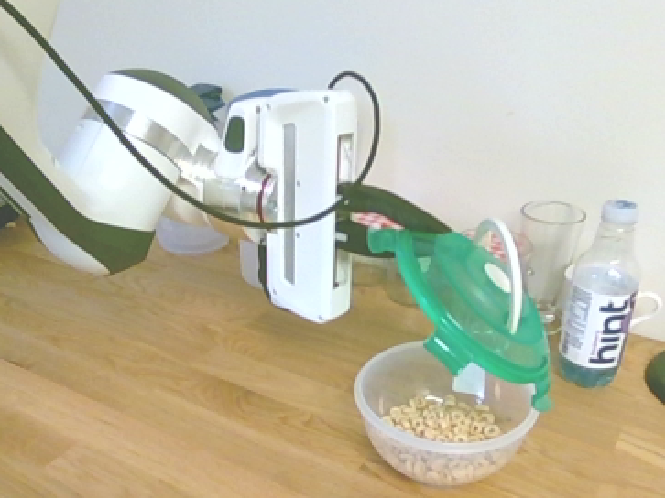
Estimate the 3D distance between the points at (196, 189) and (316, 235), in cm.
12.2
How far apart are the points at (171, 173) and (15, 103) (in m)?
0.172
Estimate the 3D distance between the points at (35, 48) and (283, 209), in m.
0.242
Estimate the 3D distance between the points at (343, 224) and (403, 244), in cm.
6.0
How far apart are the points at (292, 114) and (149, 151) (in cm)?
12.1
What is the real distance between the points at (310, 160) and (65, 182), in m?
0.191
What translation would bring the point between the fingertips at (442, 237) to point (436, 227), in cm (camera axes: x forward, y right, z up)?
-1.1, -0.6, 0.6
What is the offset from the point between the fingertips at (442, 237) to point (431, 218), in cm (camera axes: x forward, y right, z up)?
0.1, -0.8, 1.4
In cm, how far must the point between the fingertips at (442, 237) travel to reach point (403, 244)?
3.1
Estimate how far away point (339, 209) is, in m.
0.588
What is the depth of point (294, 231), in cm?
61.7
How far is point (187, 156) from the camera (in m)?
0.621
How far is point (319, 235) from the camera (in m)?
0.600
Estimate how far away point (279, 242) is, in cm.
63.2
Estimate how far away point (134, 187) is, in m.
0.579
